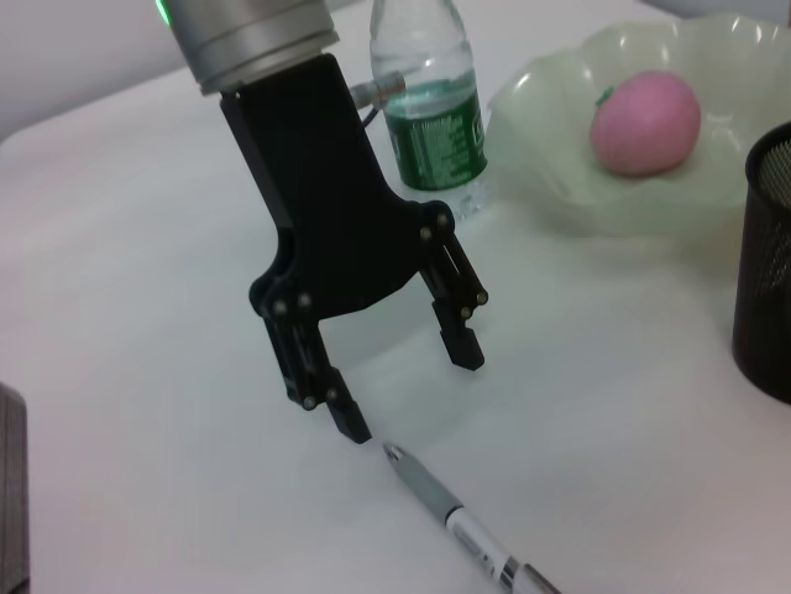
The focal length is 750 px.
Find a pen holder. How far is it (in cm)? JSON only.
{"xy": [765, 285], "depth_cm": 30.7}
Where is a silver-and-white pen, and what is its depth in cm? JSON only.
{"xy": [461, 524], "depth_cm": 31.1}
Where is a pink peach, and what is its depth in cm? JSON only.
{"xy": [644, 120], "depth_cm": 44.8}
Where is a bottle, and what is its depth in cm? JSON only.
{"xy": [427, 99], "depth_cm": 43.4}
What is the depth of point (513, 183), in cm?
51.1
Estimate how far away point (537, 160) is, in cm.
48.7
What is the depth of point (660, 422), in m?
0.342
